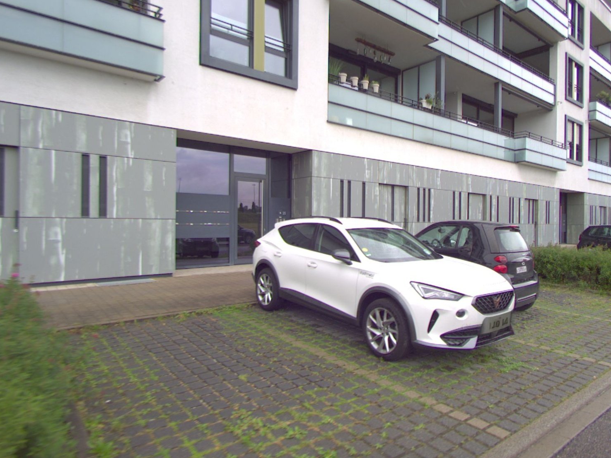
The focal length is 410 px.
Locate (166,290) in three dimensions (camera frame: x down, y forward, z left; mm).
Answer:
(1104, 7862, 2576)

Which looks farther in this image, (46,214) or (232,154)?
(232,154)

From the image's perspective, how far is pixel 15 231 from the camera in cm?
789

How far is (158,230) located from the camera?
938 centimetres

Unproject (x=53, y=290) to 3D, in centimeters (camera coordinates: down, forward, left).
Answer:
(109, 788, 461)

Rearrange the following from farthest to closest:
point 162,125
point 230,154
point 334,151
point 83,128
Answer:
1. point 334,151
2. point 230,154
3. point 162,125
4. point 83,128

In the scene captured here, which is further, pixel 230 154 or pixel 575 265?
pixel 230 154

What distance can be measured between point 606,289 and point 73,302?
34.6 ft

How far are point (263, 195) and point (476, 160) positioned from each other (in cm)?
1002

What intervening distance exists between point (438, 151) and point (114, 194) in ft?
37.3

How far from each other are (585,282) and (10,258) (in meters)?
12.0

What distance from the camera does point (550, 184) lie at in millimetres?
21458

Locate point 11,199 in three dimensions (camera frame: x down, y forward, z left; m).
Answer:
(-0.53, 7.94, 5.40)

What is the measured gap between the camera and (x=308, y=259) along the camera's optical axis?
5886 mm

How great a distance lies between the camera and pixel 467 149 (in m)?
16.6

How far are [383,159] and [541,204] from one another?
40.1 feet

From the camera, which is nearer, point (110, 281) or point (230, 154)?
point (110, 281)

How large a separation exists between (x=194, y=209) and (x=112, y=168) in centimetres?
253

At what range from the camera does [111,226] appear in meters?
8.83

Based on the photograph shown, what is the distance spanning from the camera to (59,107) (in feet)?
27.0

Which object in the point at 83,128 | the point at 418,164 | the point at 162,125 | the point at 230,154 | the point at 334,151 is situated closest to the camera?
the point at 83,128

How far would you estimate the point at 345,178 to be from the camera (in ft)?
41.5

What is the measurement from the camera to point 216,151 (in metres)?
12.6
